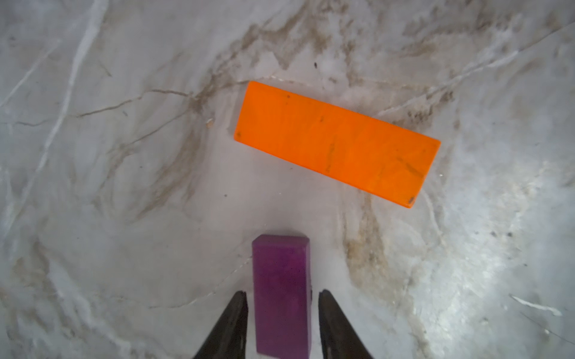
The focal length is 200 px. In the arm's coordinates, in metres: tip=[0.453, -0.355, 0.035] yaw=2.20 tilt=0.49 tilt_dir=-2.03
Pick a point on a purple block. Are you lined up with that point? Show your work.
Purple block: at (282, 279)
Going straight down, the gripper lands at: (283, 300)
Offset right in the image ≈ 0.001 m
Offset up in the image ≈ 0.013 m
Image right, in the arm's axes = (cos(yaw), sin(yaw)) = (cos(2.20), sin(2.20)) = (-0.589, 0.808)
Image up, in the arm's axes = (-sin(yaw), cos(yaw)) = (-0.808, -0.589)
Move = offset right * image right + offset up * image up = 0.001 * (-0.589, 0.808) + 0.013 * (-0.808, -0.589) = (-0.011, -0.007) m
Target = tip + move = (0.453, -0.355) + (-0.011, -0.007) = (0.442, -0.362) m
Distance to move = sqrt((-0.011)^2 + (-0.007)^2) = 0.013 m
Lined up (within 0.02 m)? 0.013 < 0.02, so yes
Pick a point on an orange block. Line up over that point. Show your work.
Orange block: at (370, 153)
Going straight down, the gripper lands at: (283, 300)
Offset right in the image ≈ 0.036 m
Offset up in the image ≈ 0.064 m
Image right, in the arm's axes = (cos(yaw), sin(yaw)) = (cos(2.20), sin(2.20)) = (-0.589, 0.808)
Image up, in the arm's axes = (-sin(yaw), cos(yaw)) = (-0.808, -0.589)
Move = offset right * image right + offset up * image up = 0.036 * (-0.589, 0.808) + 0.064 * (-0.808, -0.589) = (-0.073, -0.009) m
Target = tip + move = (0.453, -0.355) + (-0.073, -0.009) = (0.380, -0.364) m
Distance to move = sqrt((-0.073)^2 + (-0.009)^2) = 0.074 m
Lined up to begin with (within 0.02 m)? 0.074 >= 0.02, so no
